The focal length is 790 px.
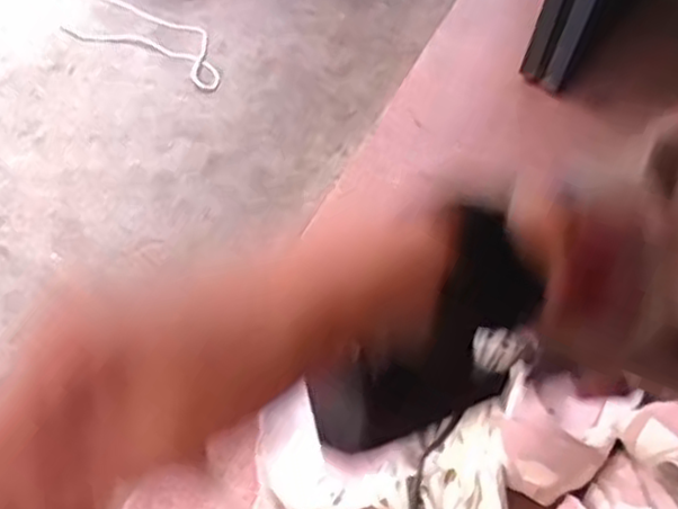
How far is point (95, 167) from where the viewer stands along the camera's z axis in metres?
1.290

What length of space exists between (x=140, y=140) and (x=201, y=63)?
231 mm

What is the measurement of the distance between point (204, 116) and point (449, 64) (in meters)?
0.496

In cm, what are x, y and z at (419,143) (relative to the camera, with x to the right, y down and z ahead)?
(14.0, -19.3, 137.1)

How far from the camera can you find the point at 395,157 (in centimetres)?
136.8

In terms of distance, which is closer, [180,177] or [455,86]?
[180,177]

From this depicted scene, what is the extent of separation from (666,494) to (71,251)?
85.6 centimetres

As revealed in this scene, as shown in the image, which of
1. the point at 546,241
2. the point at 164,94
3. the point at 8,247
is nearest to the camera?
the point at 546,241

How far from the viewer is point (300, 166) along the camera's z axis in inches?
53.27

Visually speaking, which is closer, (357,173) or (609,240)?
(609,240)

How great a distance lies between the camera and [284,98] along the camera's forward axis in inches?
55.57

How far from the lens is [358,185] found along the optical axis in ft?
4.458

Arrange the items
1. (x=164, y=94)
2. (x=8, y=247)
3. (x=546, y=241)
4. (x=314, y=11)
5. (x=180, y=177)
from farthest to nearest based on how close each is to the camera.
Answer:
(x=314, y=11) > (x=164, y=94) > (x=180, y=177) > (x=8, y=247) > (x=546, y=241)

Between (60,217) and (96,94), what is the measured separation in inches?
12.69

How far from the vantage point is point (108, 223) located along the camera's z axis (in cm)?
119.8

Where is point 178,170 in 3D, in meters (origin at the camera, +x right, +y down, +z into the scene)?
(-0.268, -0.140, 1.304)

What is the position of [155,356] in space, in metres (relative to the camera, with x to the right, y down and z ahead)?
(-0.045, 0.025, 0.191)

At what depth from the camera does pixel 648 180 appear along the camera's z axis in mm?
250

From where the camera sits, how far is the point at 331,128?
54.87 inches

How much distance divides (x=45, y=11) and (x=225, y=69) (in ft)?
1.308

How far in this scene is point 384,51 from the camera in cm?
156.7

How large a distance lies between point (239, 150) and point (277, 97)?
0.474 feet

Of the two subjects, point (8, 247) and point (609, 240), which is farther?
point (8, 247)
